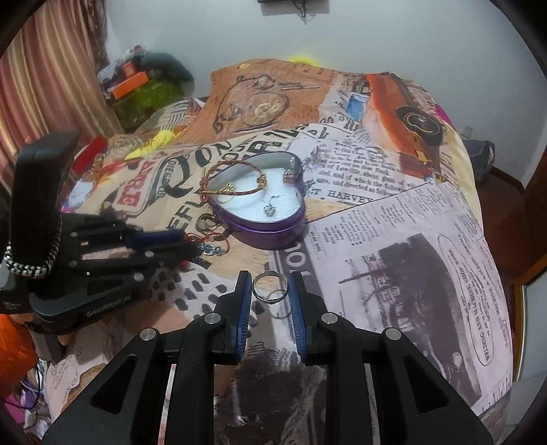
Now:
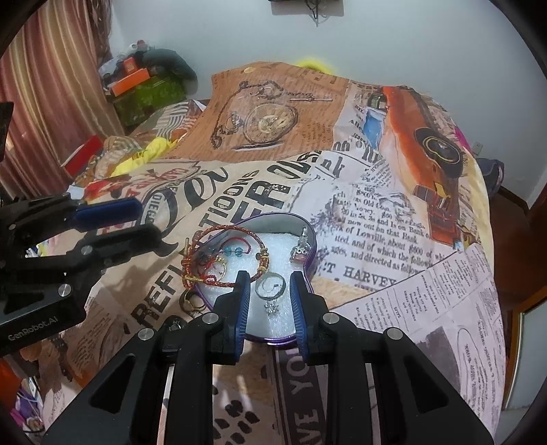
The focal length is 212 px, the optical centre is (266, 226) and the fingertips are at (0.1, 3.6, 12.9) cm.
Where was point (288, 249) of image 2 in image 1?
[281, 175]
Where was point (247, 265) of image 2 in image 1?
[250, 186]
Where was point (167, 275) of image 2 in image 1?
[184, 207]
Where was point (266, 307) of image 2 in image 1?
[265, 210]
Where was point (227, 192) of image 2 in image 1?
[232, 150]
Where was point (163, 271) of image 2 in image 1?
[181, 206]
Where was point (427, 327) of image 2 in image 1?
[406, 233]
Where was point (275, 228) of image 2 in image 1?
[271, 165]
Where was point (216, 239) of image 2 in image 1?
[226, 173]
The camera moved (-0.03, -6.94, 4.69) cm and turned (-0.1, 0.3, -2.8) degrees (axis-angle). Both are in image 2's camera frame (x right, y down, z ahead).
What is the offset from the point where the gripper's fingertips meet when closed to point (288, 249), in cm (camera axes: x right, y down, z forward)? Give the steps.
Same point in image 1: (281, 175)
Lens distortion: small
Without the rotation = (281, 175) rotated by (0.1, -0.3, 2.8) degrees = (282, 175)
Shift in y = 175 - 249 = -74 px
Pixels from centre = 175 - 226 = -51 px
Depth = (focal length · move down - pixels from centre · move ahead) / shift = (212 · (-6.94) - (-51) · 4.69) / (-74) = (-1471.28 - (-239.19)) / (-74) = -1232.09 / (-74) = 16.6 cm
Right of the camera = (x - centre x) · depth / focal length = (288 - 266) · 16.6 / 212 = 1.7 cm
Down from the camera = (y - centre y) · depth / focal length = (249 - 226) · 16.6 / 212 = 1.8 cm
Offset = (right, down, depth) - fingertips = (1.7, 1.8, 16.6) - (0.1, 3.6, 12.9) = (1.6, -1.8, 3.7) cm
Is that point where the fingertips would close? no
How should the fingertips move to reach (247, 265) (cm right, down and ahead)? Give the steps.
Same point in image 1: (250, 186)
Lens distortion: small
Without the rotation = (250, 186) rotated by (0.1, -0.3, 2.8) degrees = (251, 185)
Shift in y = 185 - 265 = -80 px
Pixels from centre = 185 - 226 = -41 px
Depth = (focal length · move down - pixels from centre · move ahead) / shift = (212 · (-6.94) - (-41) · 4.69) / (-80) = (-1471.28 - (-192.29)) / (-80) = -1278.99 / (-80) = 16.0 cm
Right of the camera = (x - centre x) · depth / focal length = (247 - 266) · 16.0 / 212 = -1.4 cm
Down from the camera = (y - centre y) · depth / focal length = (265 - 226) · 16.0 / 212 = 2.9 cm
Offset = (right, down, depth) - fingertips = (-1.4, 2.9, 16.0) - (0.1, 3.6, 12.9) = (-1.5, -0.7, 3.1) cm
Is that point where the fingertips would close? no
